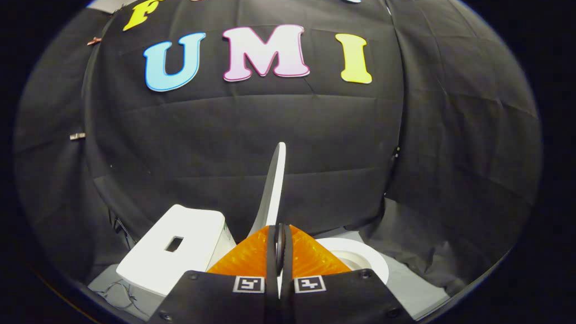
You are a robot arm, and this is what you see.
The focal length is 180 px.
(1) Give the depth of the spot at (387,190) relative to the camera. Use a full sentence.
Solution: The z-distance from the camera to the spot at (387,190) is 95.4 cm.
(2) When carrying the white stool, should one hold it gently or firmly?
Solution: Firmly
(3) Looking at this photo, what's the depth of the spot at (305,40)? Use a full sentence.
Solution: From where the picture was taken, the spot at (305,40) is about 60.0 cm away.
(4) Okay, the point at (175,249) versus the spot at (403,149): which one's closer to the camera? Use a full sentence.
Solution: Of the point at (175,249) and the spot at (403,149), the one in front from the camera's view is the point at (175,249).
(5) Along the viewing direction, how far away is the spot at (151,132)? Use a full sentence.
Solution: The spot at (151,132) appears at a camera distance of 60.4 cm.
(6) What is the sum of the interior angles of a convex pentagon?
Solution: 540 degrees
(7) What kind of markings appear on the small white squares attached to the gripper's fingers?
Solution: Black geometric tag patterns
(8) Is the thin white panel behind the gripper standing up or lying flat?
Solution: Standing up
